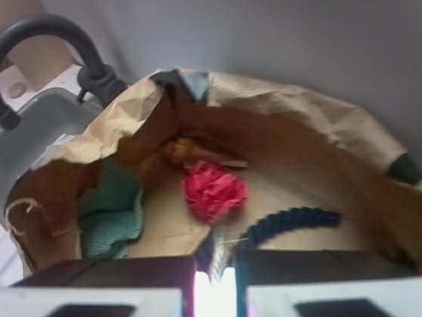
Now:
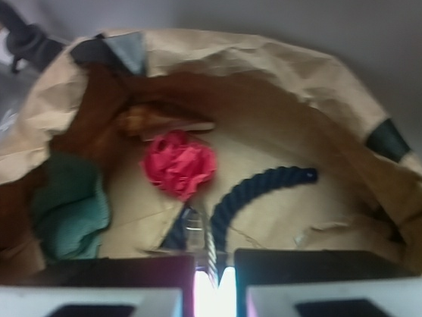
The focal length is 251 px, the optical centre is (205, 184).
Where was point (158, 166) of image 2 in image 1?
[197, 186]
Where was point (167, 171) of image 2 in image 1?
[204, 192]
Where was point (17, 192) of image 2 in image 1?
[73, 185]
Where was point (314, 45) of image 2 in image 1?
[342, 99]
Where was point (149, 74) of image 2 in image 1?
[207, 103]
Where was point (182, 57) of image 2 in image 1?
[236, 94]
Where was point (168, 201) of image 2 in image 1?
[197, 225]
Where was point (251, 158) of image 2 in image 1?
[279, 197]
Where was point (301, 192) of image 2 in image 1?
[323, 234]
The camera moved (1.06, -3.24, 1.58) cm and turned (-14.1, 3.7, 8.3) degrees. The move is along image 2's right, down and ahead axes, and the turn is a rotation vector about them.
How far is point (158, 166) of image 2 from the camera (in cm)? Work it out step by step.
Same point in image 1: (197, 186)
Lens distortion: small
Without the rotation = (197, 186) rotated by (14.1, -3.7, -8.3) degrees = (176, 126)
Disparity in y = 126 − 166 = -40 px
Pixels from centre = 126 − 184 = -58 px
Depth = (focal length × move down − pixels from centre × move ahead) ÷ disparity = (251 × (-3.24) − (-58) × 1.58) ÷ (-40) = (-813.24 − (-91.64)) ÷ (-40) = -721.6 ÷ (-40) = 18.0 cm
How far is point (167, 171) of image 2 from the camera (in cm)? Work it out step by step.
Same point in image 1: (204, 192)
Lens distortion: small
Without the rotation = (204, 192) rotated by (14.1, -3.7, -8.3) degrees = (184, 131)
Disparity in y = 131 − 171 = -40 px
Pixels from centre = 131 − 184 = -53 px
Depth = (focal length × move down − pixels from centre × move ahead) ÷ disparity = (251 × (-3.24) − (-53) × 1.58) ÷ (-40) = (-813.24 − (-83.74)) ÷ (-40) = -729.5 ÷ (-40) = 18.2 cm
